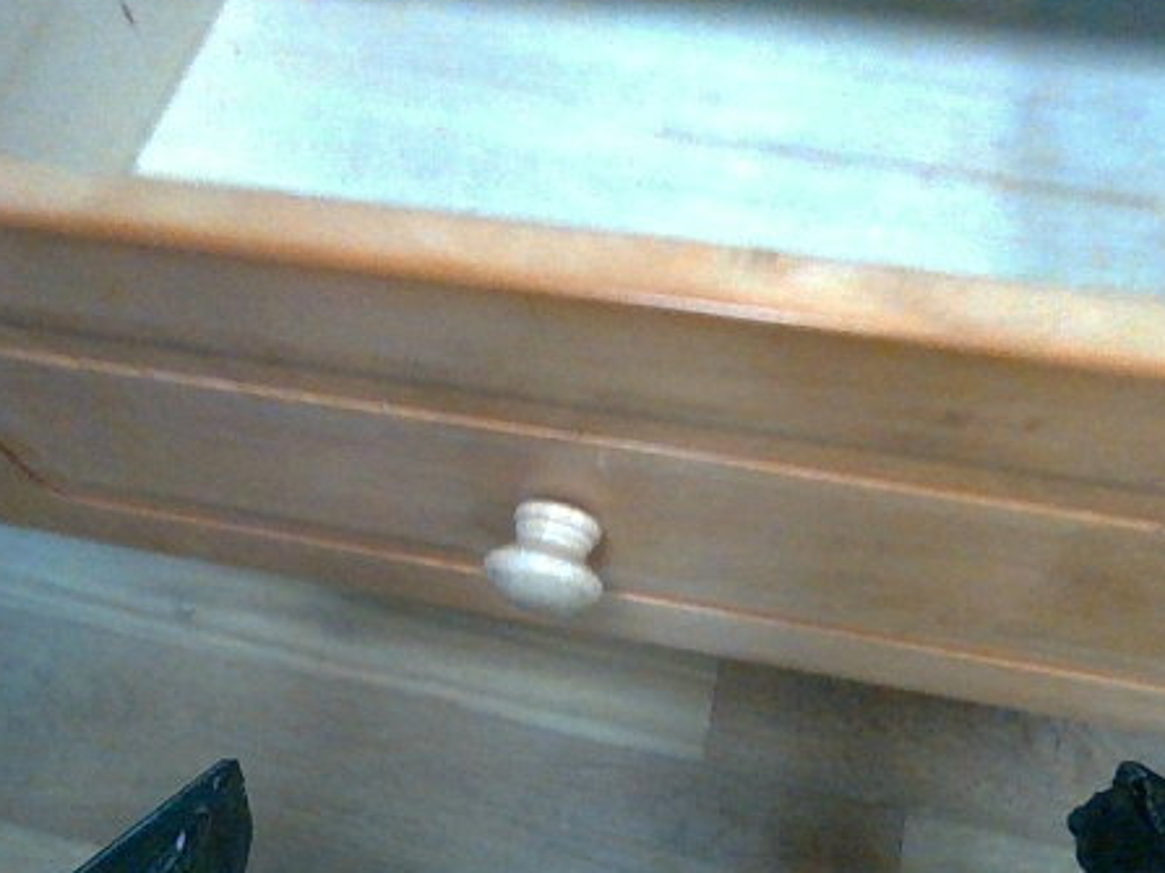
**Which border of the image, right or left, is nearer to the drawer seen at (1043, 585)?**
right

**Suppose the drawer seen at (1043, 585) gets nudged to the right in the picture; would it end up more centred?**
no

